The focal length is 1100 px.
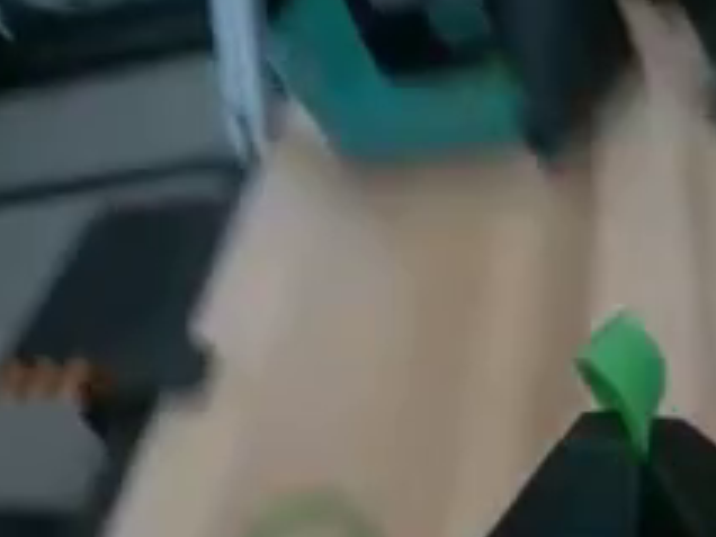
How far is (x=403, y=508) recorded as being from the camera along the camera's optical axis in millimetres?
386

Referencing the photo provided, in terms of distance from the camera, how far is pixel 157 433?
0.464 m

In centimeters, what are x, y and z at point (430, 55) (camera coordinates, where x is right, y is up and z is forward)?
(1.9, 5.3, 27.4)

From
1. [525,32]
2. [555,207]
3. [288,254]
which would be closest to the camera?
[525,32]

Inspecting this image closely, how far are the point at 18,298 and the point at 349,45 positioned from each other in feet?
5.380

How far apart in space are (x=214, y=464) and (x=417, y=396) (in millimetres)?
83

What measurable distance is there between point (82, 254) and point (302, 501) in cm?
178.7

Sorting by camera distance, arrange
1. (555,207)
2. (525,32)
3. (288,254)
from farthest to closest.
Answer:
(288,254), (555,207), (525,32)

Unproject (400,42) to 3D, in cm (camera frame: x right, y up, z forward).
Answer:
(1.1, 5.6, 27.4)

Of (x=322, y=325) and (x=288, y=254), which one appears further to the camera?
(x=288, y=254)

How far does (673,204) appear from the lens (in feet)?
1.454

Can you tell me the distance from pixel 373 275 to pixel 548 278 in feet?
0.272

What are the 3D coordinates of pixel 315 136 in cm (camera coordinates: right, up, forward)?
(-2.0, 6.9, 58.3)

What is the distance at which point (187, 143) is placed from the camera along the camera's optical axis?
2297 mm

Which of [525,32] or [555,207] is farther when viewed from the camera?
[555,207]

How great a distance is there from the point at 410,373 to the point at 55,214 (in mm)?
1939

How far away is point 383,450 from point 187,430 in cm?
9.2

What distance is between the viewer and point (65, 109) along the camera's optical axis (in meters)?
2.606

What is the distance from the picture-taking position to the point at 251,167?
58.3cm

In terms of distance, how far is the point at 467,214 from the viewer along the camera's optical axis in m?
0.489

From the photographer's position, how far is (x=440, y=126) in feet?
1.691

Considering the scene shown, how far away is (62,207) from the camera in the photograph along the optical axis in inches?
89.88
